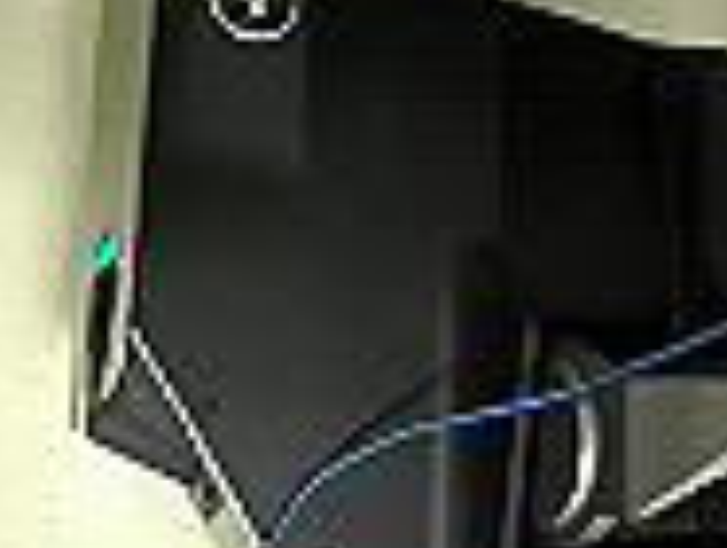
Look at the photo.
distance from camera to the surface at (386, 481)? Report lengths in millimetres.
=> 424 millimetres.
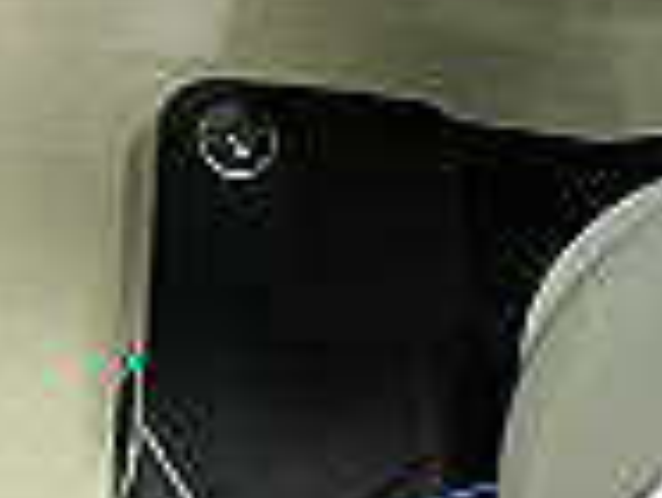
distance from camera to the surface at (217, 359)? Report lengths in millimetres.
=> 425 millimetres.
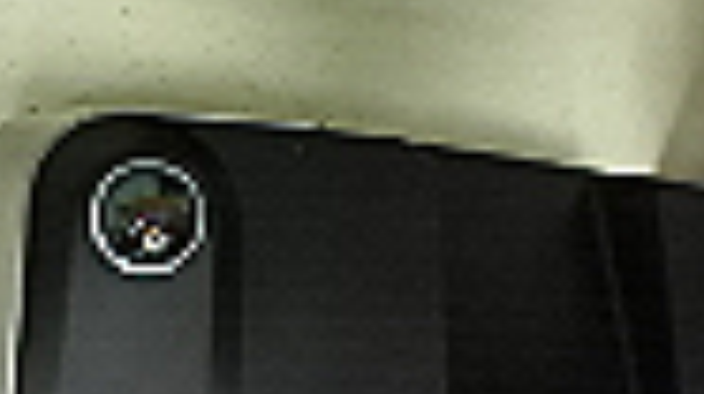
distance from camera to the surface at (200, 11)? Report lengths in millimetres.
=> 654 millimetres.
